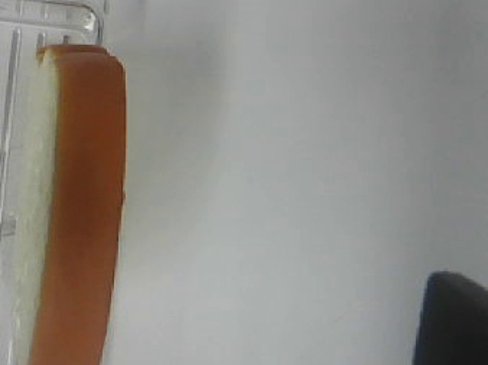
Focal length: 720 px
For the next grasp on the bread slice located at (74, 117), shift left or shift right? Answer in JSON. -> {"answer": "left"}
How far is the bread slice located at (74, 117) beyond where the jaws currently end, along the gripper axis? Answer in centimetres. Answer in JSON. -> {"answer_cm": 7.2}
